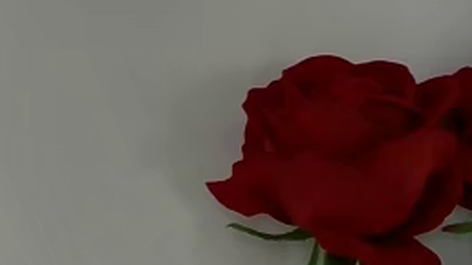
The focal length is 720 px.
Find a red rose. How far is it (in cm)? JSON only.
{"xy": [366, 163], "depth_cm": 23.7}
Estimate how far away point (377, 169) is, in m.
0.238
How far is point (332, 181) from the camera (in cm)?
24.0
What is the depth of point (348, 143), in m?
0.238
